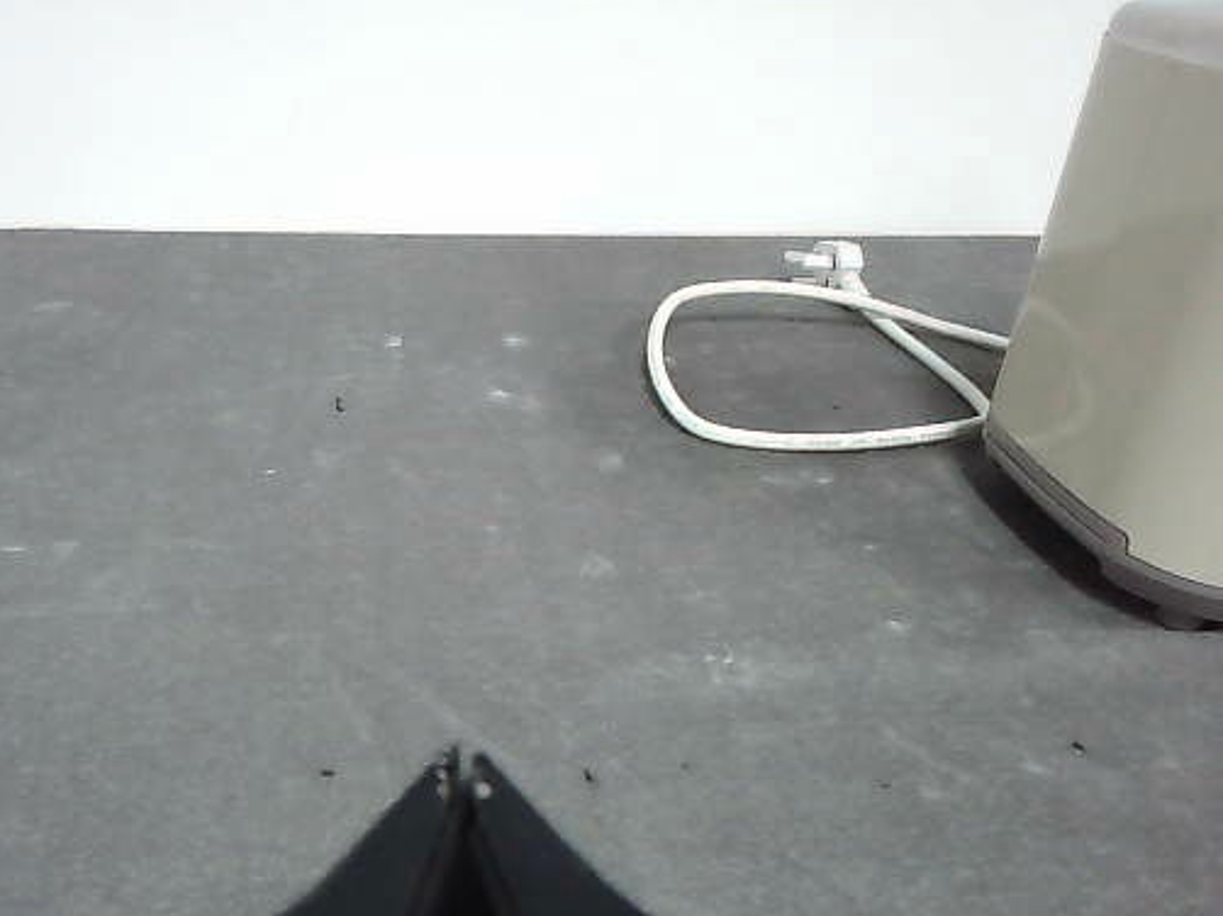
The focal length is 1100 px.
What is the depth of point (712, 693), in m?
0.342
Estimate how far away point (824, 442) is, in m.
0.486
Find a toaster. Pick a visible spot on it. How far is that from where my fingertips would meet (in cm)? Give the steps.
Where the fingertips would meet: pixel (460, 789), depth ≈ 13.3 cm
Toaster: pixel (1138, 300), depth ≈ 35.8 cm
Forward = object depth - fingertip depth = 35.8 - 13.3 = 22.5 cm
Right of the fingertips ≈ 21.8 cm
Down from the fingertips ≈ -11.2 cm
Total distance = √(forward² + right² + down²) = √(22.5² + 21.8² + (-11.2)²) = 33.3 cm
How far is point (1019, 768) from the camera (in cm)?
31.6
